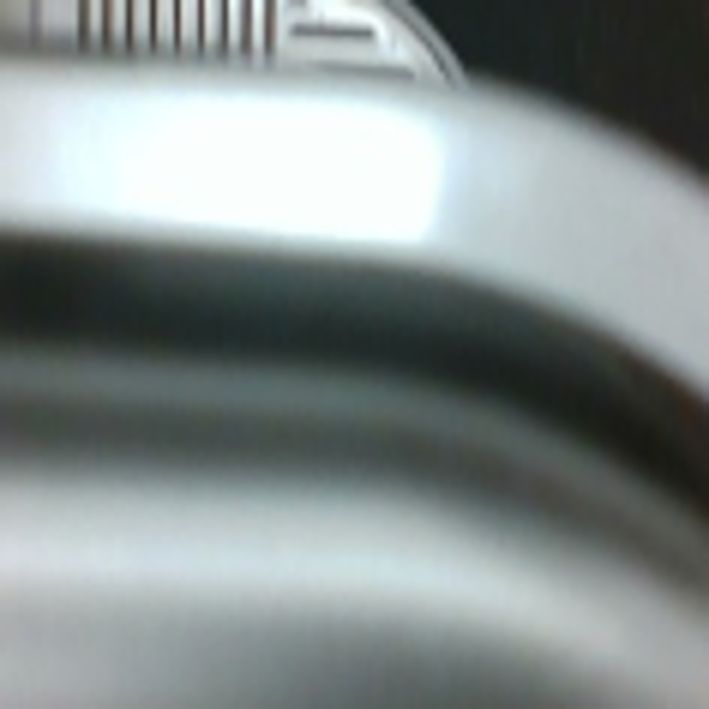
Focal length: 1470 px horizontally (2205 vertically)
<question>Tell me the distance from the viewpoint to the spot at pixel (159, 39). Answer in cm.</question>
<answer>36.0 centimetres</answer>
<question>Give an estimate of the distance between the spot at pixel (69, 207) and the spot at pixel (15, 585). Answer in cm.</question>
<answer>1.9 centimetres</answer>
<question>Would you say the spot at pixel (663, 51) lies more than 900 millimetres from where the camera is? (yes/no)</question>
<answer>No</answer>
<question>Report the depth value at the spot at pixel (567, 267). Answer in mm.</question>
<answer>91 millimetres</answer>
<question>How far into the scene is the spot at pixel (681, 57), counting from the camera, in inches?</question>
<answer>15.5 inches</answer>
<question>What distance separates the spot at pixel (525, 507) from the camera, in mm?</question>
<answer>85 millimetres</answer>
